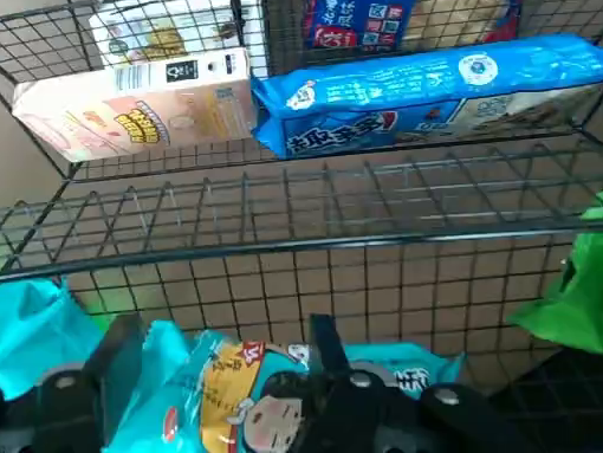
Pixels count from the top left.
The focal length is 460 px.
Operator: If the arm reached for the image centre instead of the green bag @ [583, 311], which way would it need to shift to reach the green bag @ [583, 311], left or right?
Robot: right
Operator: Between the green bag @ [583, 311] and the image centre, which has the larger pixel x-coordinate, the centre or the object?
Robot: the object
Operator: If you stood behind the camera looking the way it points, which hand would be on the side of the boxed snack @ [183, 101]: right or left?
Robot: left
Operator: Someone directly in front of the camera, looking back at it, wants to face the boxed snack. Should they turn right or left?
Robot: right
